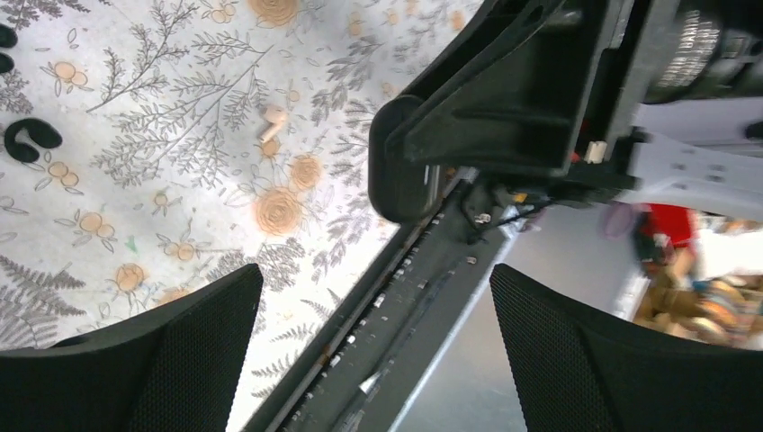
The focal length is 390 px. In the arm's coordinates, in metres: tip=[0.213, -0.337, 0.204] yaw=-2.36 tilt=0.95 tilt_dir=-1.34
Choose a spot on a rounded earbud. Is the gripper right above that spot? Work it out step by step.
Rounded earbud: pixel (43, 134)
Where the gripper would land: (234, 222)
Gap right in the image: about -0.111 m
Gap up in the image: about 0.060 m
Image right, in the arm's axes = (cos(yaw), sin(yaw)) = (cos(-2.36), sin(-2.36)) = (-0.710, -0.704)
Image up, in the arm's axes = (-sin(yaw), cos(yaw)) = (0.704, -0.710)
Move = gap right * image right + gap up * image up = -0.111 * (-0.710, -0.704) + 0.060 * (0.704, -0.710) = (0.121, 0.036) m
Target = tip + move = (0.213, -0.337) + (0.121, 0.036) = (0.334, -0.301) m
Distance to move = sqrt(0.121^2 + 0.036^2) = 0.126 m
Lined up (within 0.02 m)? 0.126 >= 0.02, so no
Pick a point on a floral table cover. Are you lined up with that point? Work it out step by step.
Floral table cover: pixel (163, 202)
Where the gripper would land: (234, 222)
Gap right in the image: about -0.050 m
Gap up in the image: about 0.018 m
Image right, in the arm's axes = (cos(yaw), sin(yaw)) = (cos(-2.36), sin(-2.36)) = (-0.710, -0.704)
Image up, in the arm's axes = (-sin(yaw), cos(yaw)) = (0.704, -0.710)
Move = gap right * image right + gap up * image up = -0.050 * (-0.710, -0.704) + 0.018 * (0.704, -0.710) = (0.048, 0.022) m
Target = tip + move = (0.213, -0.337) + (0.048, 0.022) = (0.261, -0.315) m
Distance to move = sqrt(0.048^2 + 0.022^2) = 0.053 m
Lined up (within 0.02 m)? 0.053 >= 0.02, so no
